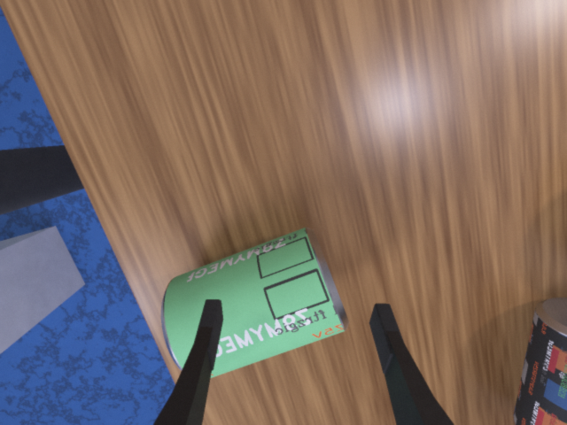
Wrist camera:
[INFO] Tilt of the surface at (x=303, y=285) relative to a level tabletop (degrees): 29
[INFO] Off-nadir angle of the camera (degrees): 16
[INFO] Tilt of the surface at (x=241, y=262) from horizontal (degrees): 76
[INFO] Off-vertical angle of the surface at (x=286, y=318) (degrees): 85
